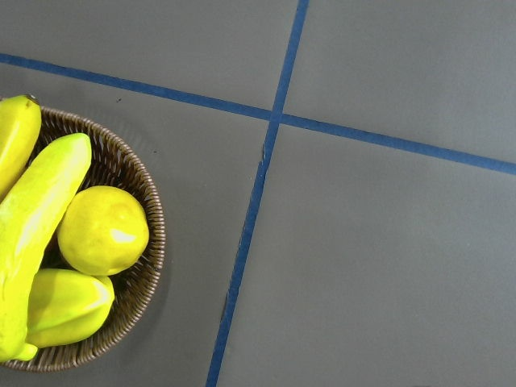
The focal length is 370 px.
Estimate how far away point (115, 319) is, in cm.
33.1
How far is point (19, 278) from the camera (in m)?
0.265
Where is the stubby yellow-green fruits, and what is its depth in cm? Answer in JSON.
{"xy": [101, 230], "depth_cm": 29.6}
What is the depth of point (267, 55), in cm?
36.8
